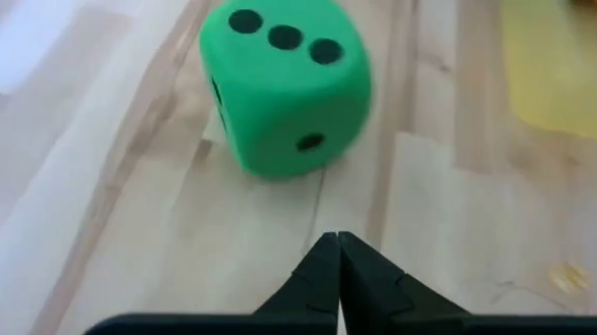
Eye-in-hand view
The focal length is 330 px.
Q: If a crop mistakenly cut the part of the yellow tray seen at (566, 41) out of the photo, which half was removed, left or right?
A: right
Q: If someone looks at a mirrored copy of this photo, which side, left or right, should they search for the yellow tray seen at (566, 41)?
A: left
